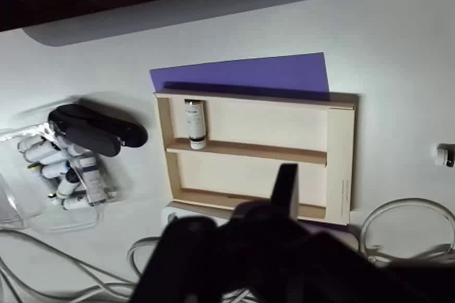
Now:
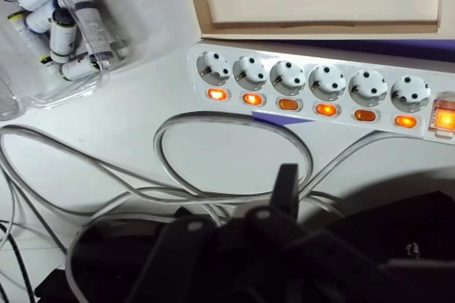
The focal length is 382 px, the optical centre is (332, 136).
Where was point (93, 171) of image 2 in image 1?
[72, 268]
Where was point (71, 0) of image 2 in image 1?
[79, 164]
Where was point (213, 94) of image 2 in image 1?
hidden
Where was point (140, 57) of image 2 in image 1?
[125, 198]
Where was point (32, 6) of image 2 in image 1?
[48, 162]
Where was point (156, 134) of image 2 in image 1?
[131, 249]
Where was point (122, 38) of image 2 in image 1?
[113, 185]
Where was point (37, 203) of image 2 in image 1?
[17, 287]
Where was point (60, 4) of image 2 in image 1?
[71, 166]
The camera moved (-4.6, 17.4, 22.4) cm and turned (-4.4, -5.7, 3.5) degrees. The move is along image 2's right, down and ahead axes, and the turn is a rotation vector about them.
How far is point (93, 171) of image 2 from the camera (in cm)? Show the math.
Match in image 1: (72, 268)
Lens distortion: small
Without the rotation = (72, 268) rotated by (4.4, 5.7, -3.5) degrees = (136, 243)
Parallax in y = 243 - 171 = 72 px
Pixels from centre = 243 - 136 = 107 px
Depth = (focal length * move down - pixels from centre * move ahead) / parallax = (382 * 17.4 - 107 * 22.4) / 72 = (6646.8 - 2396.8) / 72 = 4250 / 72 = 59.0 cm
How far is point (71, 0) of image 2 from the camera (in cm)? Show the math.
Match in image 1: (79, 164)
Lens distortion: small
Without the rotation = (79, 164) rotated by (4.4, 5.7, -3.5) degrees = (132, 147)
Parallax in y = 147 - 0 = 147 px
Pixels from centre = 147 - 136 = 11 px
Depth = (focal length * move down - pixels from centre * move ahead) / parallax = (382 * 17.4 - 11 * 22.4) / 147 = (6646.8 - 246.4) / 147 = 6400.4 / 147 = 43.5 cm
